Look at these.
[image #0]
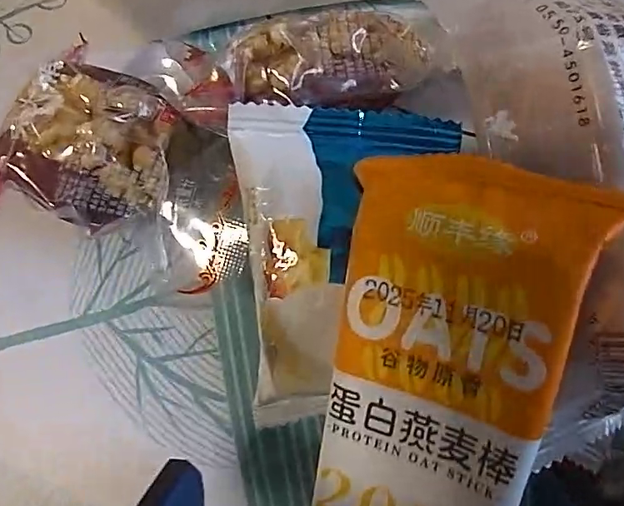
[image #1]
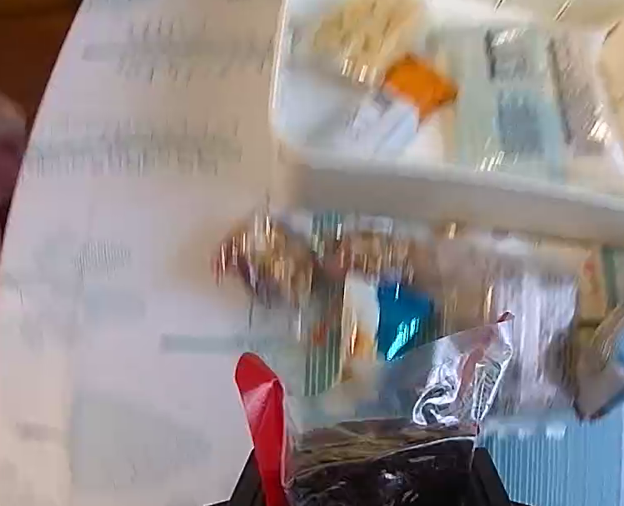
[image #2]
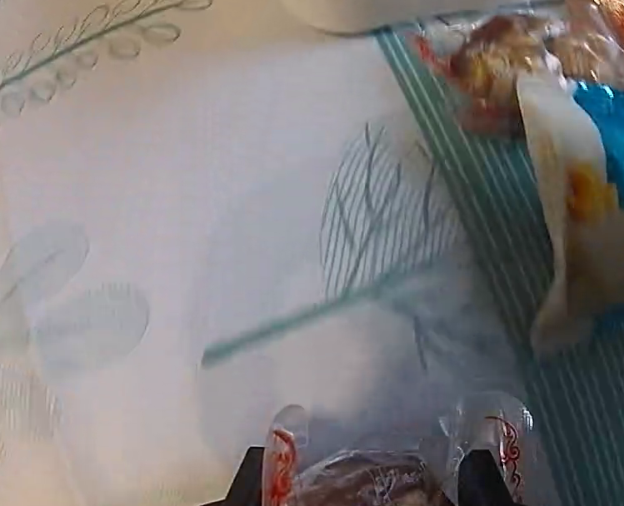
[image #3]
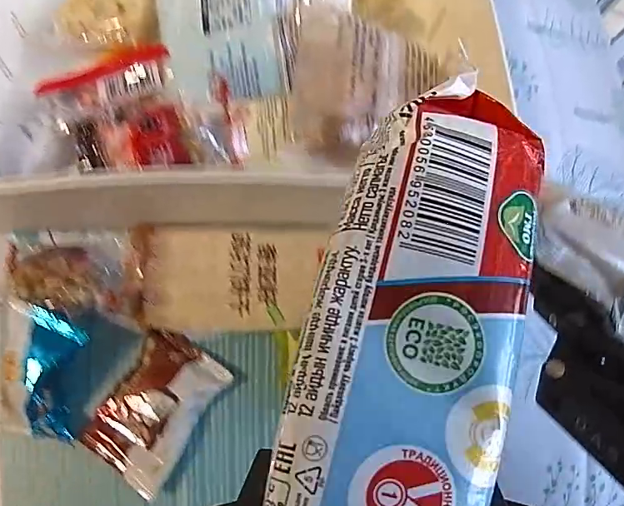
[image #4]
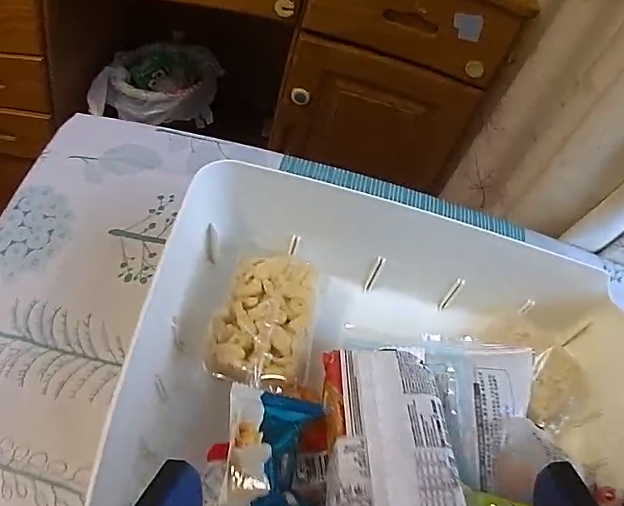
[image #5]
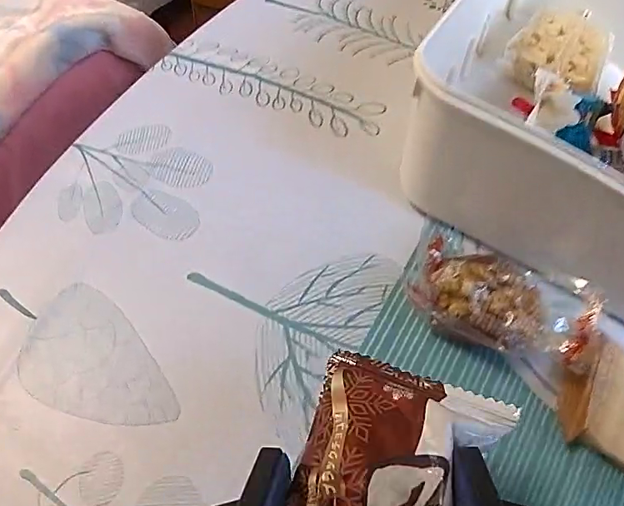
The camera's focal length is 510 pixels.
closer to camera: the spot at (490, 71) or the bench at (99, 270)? The bench at (99, 270), by the look of it.
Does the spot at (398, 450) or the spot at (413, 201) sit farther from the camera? The spot at (413, 201).
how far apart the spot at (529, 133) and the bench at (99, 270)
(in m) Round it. Straight line: 0.20 metres.
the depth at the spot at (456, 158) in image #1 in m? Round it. About 0.35 metres.
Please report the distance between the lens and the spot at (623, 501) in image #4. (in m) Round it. About 0.21 metres from the camera.
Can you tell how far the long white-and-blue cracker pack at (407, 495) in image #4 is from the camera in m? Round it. It's 0.20 metres away.
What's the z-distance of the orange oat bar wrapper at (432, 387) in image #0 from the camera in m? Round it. Depth: 0.10 metres.
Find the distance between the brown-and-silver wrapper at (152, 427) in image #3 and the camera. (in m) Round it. 0.25 metres from the camera.
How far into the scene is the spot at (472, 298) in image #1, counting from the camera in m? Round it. It's roughly 0.27 metres from the lens.
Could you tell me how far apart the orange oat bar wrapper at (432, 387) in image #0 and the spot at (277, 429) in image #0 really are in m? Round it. 0.06 metres or so.
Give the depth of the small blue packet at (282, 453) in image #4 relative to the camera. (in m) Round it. Approximately 0.25 metres.
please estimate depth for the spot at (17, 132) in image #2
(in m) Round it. Its depth is about 0.17 metres.
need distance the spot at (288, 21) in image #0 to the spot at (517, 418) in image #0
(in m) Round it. Somewhere around 0.12 metres.
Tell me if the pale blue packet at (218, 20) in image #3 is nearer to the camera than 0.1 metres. No.
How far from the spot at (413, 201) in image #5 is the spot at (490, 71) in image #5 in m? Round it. Straight line: 0.13 metres.
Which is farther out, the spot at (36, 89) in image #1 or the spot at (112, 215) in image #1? the spot at (36, 89) in image #1
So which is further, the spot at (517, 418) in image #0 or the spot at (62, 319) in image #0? The spot at (62, 319) in image #0 is the more distant one.
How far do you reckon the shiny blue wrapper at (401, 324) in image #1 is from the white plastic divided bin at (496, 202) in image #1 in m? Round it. Roughly 0.09 metres.
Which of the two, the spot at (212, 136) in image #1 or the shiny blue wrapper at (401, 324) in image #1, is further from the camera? The spot at (212, 136) in image #1 is the farther one.
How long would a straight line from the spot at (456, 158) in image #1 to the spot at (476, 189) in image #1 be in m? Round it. Estimated: 0.09 metres.
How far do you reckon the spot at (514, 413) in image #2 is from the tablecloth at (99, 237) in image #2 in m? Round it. I get 0.14 metres.
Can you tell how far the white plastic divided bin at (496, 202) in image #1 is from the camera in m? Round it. Estimated at 0.28 metres.
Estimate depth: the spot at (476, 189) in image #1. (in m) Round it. Roughly 0.27 metres.
